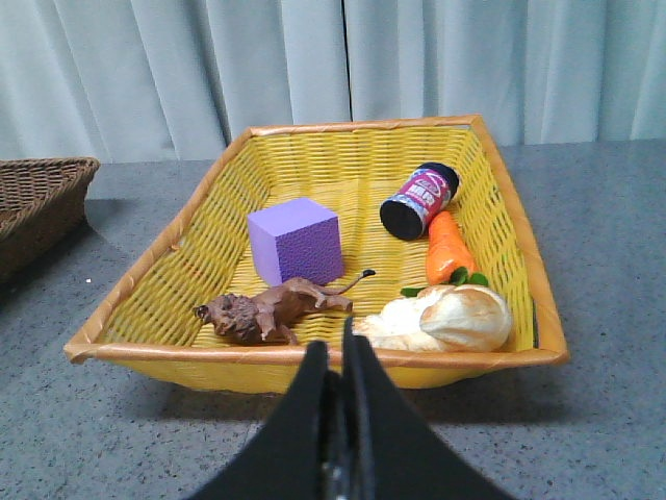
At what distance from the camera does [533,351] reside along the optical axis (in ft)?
0.917

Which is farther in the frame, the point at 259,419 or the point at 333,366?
the point at 259,419

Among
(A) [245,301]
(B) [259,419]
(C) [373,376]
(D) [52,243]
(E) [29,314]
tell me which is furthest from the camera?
(D) [52,243]

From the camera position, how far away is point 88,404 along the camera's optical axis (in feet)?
1.180

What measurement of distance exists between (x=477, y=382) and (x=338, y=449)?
0.268m

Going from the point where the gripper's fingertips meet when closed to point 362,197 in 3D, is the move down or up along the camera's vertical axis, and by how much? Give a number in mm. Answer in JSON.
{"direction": "up", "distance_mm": 79}

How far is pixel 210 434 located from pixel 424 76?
0.546m

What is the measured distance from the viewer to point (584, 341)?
36.7 centimetres

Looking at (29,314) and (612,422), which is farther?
(29,314)

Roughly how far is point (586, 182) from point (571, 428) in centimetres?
37.0

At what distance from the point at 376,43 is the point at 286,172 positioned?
8.47 inches

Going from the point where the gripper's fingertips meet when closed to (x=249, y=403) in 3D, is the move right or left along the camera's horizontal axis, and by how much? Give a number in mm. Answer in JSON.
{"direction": "left", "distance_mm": 57}

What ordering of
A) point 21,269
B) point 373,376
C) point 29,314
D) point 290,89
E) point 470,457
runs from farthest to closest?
point 290,89
point 21,269
point 29,314
point 470,457
point 373,376

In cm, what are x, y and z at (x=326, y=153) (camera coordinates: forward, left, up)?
(61.6, 0.4, 10.1)

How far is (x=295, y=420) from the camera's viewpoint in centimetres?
8.0

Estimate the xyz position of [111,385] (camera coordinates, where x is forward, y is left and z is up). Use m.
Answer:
(0.373, 0.157, -0.107)

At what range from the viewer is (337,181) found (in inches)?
24.69

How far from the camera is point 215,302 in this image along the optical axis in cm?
38.2

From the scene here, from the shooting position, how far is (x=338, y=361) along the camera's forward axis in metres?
0.099

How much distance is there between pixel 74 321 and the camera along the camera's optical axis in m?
0.449

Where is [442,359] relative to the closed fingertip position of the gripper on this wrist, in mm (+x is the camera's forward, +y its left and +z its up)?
(163, -58, -34)

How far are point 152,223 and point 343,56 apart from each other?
332 millimetres

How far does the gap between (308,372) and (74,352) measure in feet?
0.841

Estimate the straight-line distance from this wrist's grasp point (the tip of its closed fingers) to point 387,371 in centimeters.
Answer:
18.2

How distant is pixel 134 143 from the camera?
2.630 feet

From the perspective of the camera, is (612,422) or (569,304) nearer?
(612,422)

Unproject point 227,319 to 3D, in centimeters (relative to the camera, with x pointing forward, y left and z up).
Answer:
(36.8, 7.3, -5.8)
